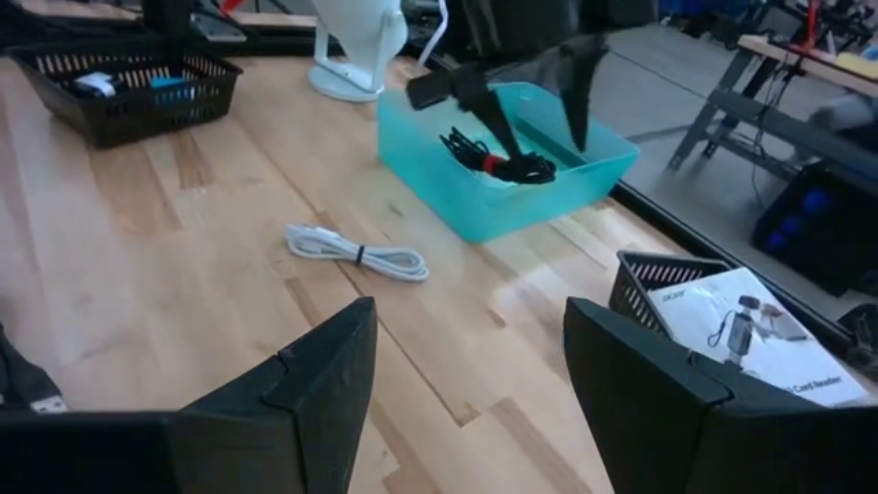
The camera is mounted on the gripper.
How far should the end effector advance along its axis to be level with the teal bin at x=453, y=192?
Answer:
299 millimetres
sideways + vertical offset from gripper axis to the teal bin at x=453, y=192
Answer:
5 millimetres to the right, 41 millimetres down
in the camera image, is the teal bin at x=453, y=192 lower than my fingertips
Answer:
no
